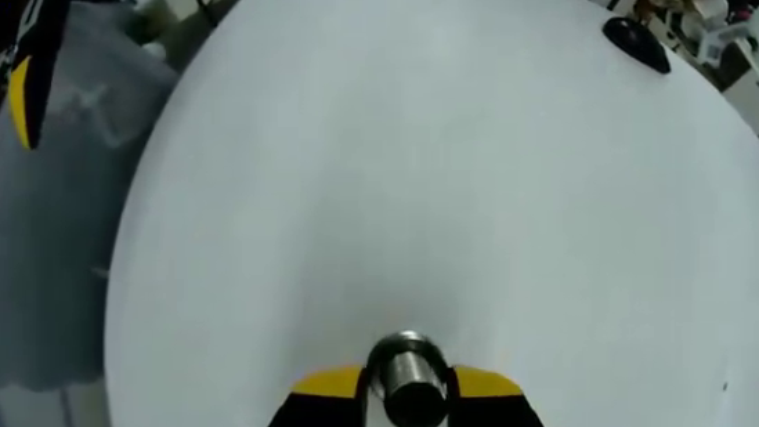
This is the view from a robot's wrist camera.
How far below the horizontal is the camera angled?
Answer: About 72 deg.
